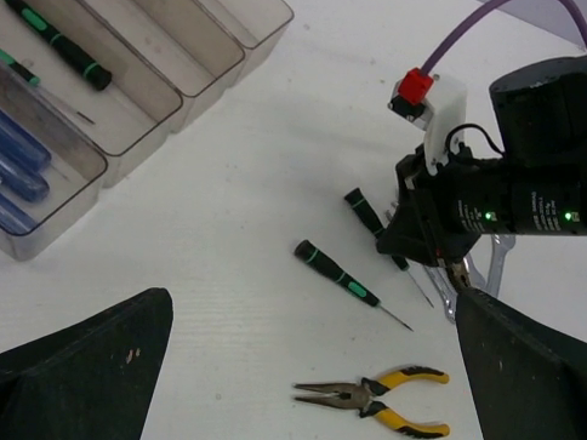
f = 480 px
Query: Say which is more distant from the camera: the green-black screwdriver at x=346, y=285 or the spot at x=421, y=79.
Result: the green-black screwdriver at x=346, y=285
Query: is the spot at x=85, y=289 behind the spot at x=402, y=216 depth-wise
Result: no
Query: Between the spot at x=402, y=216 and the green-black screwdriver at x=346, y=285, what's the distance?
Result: approx. 8.2 centimeters
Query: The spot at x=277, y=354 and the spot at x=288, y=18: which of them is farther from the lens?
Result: the spot at x=288, y=18
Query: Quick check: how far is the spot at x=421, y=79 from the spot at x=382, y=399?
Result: approx. 27.8 centimeters
